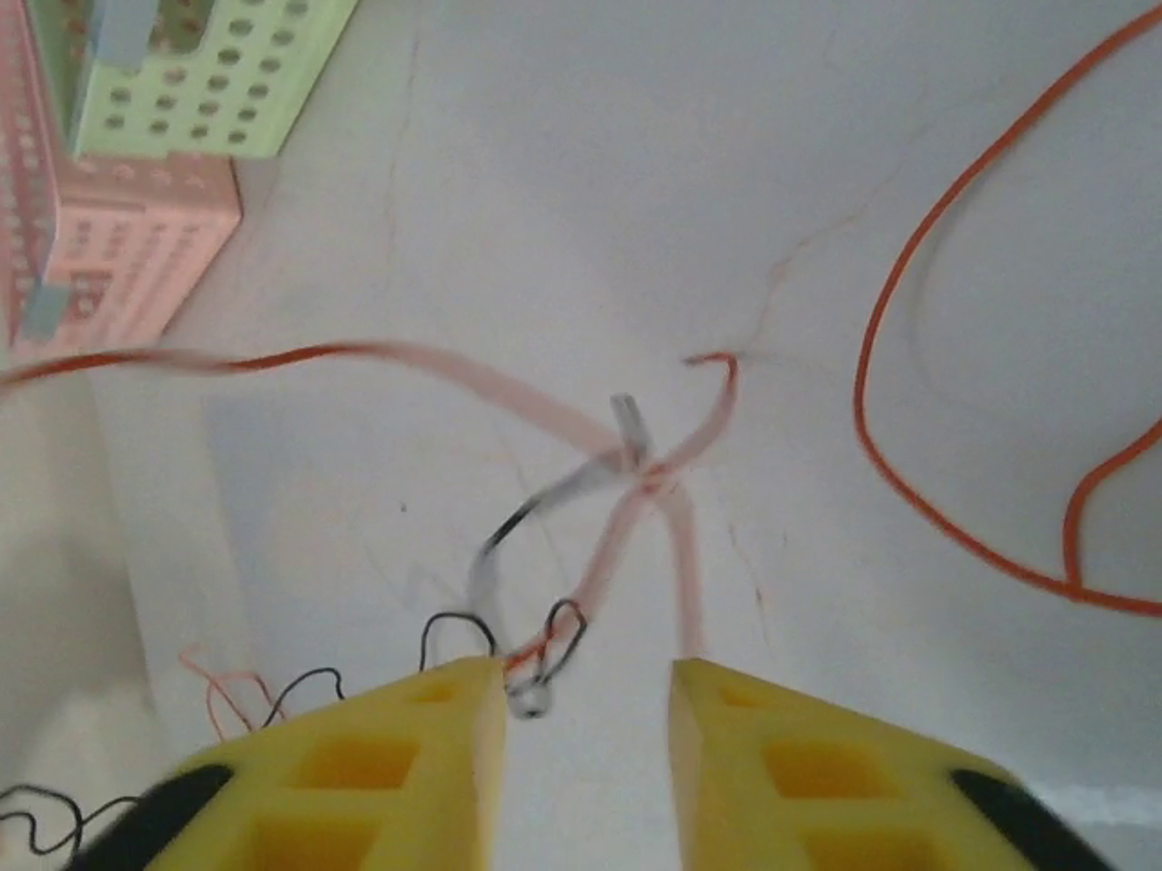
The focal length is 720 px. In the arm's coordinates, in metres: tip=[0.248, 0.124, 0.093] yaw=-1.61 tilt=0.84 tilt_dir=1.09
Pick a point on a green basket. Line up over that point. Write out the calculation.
Green basket: pixel (151, 77)
Going straight down, the gripper lands at: (859, 558)
Offset right in the picture ≈ -0.239 m
Offset up in the picture ≈ 0.139 m
Picture right, in the arm's axes = (cos(yaw), sin(yaw)) = (cos(-1.61), sin(-1.61)) = (-0.039, -0.999)
Picture up, in the arm's axes = (-sin(yaw), cos(yaw)) = (0.999, -0.039)
Move = offset right × picture right + offset up × picture up = -0.239 × (-0.039, -0.999) + 0.139 × (0.999, -0.039) = (0.148, 0.233) m
Goal = tip + move = (0.248, 0.124) + (0.148, 0.233) = (0.396, 0.357) m
Distance to move = √(0.148² + 0.233²) = 0.276 m
Lined up before moving (within 0.02 m)? 0.276 ≥ 0.02, so no
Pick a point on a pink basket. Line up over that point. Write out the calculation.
Pink basket: pixel (111, 240)
Going straight down, the gripper lands at: (859, 558)
Offset right in the picture ≈ -0.344 m
Offset up in the picture ≈ 0.091 m
Picture right, in the arm's axes = (cos(yaw), sin(yaw)) = (cos(-1.61), sin(-1.61)) = (-0.039, -0.999)
Picture up, in the arm's axes = (-sin(yaw), cos(yaw)) = (0.999, -0.039)
Move = offset right × picture right + offset up × picture up = -0.344 × (-0.039, -0.999) + 0.091 × (0.999, -0.039) = (0.104, 0.340) m
Goal = tip + move = (0.248, 0.124) + (0.104, 0.340) = (0.352, 0.464) m
Distance to move = √(0.104² + 0.340²) = 0.356 m
Lined up before moving (within 0.02 m)? 0.356 ≥ 0.02, so no
